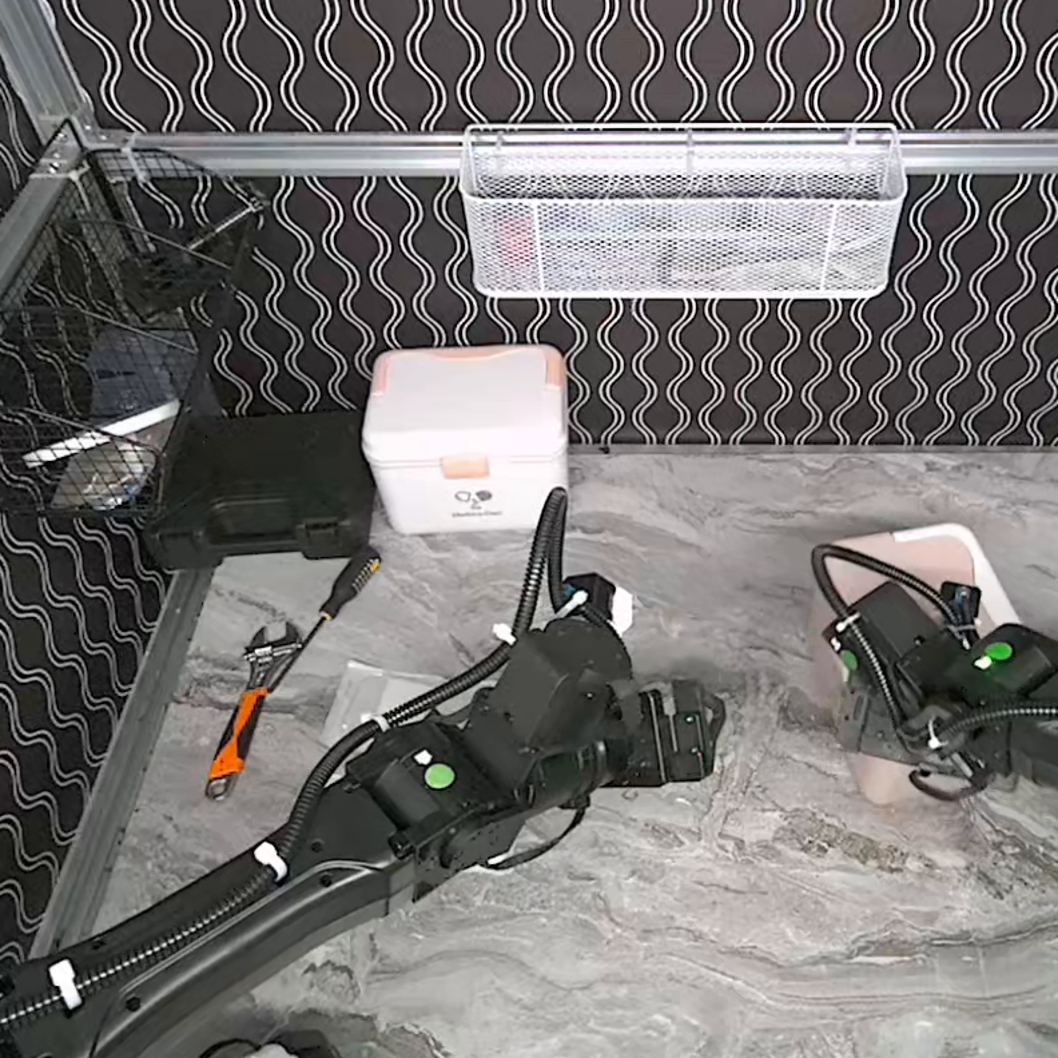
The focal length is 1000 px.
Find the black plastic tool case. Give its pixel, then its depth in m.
(226, 493), 1.106 m
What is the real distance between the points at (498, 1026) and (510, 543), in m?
0.52
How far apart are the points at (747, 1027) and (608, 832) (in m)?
0.21
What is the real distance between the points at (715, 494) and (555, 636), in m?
0.65
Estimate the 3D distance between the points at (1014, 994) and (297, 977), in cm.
60.5
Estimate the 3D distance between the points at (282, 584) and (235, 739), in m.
0.20
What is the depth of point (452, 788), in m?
0.53
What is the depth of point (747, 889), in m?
0.89
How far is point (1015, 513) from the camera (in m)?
1.18
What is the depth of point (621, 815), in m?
0.94
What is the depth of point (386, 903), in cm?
51.0
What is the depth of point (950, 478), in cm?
121.3
